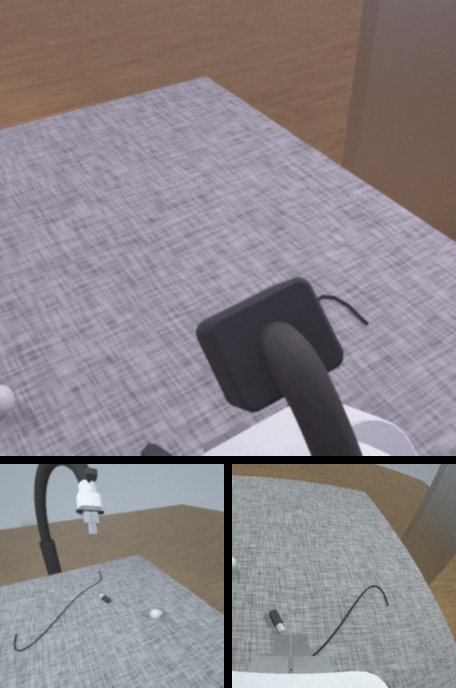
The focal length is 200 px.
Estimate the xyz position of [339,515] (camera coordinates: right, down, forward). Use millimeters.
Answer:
(-11, -212, 699)

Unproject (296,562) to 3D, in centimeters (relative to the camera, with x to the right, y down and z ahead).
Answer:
(-11.4, -3.3, 47.7)

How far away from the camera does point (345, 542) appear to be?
1.972 ft

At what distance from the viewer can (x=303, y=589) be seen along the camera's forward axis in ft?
1.418

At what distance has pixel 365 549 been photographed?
61.2 cm

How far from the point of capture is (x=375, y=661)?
1.249 feet

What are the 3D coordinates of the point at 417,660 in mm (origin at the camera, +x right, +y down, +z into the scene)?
(173, 184, 417)

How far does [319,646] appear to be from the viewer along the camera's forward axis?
360 millimetres

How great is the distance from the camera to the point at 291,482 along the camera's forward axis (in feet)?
2.549

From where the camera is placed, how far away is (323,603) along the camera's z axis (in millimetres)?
427

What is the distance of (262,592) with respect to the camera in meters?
0.387

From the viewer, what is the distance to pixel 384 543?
678mm
